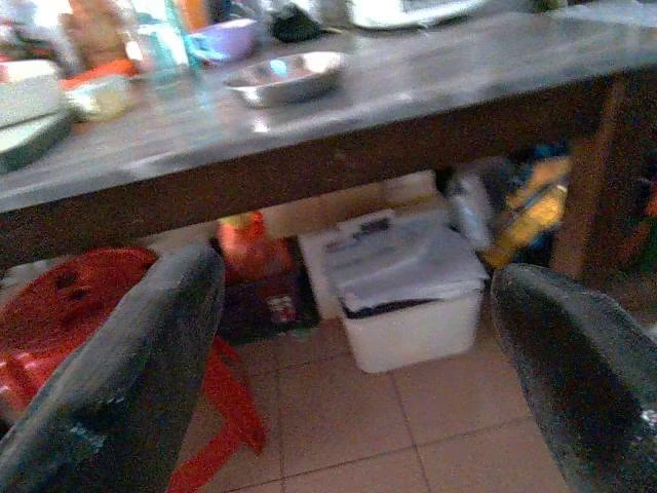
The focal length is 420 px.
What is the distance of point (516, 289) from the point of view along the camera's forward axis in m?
0.092

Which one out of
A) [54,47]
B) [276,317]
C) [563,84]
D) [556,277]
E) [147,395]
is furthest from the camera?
[276,317]

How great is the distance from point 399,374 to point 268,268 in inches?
16.84

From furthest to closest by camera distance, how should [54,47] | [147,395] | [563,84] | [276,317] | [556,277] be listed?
[276,317] → [54,47] → [563,84] → [556,277] → [147,395]

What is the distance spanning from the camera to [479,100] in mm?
428

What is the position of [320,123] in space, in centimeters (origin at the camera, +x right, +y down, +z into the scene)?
(-1.2, -12.4, 42.1)

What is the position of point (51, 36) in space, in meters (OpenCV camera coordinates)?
(-0.599, -0.450, 0.885)

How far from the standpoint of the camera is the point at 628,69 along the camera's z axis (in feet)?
1.460

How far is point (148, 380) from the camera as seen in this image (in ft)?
0.207

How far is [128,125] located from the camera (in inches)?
22.09

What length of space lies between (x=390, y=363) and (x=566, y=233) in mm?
562

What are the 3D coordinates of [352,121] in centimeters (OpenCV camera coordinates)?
(2.0, -12.7, 42.2)

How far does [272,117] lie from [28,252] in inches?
12.64

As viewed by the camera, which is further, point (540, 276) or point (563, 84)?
point (563, 84)

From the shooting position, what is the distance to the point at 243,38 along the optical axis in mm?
844

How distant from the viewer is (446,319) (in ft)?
3.229

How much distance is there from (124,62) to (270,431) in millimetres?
876

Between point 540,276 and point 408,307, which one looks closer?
point 540,276

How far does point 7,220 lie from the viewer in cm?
43.1

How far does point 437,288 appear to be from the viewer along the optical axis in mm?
898

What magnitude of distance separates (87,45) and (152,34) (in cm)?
33.2

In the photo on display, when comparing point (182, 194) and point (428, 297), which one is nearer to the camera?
point (182, 194)

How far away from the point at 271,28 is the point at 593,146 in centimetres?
69.9
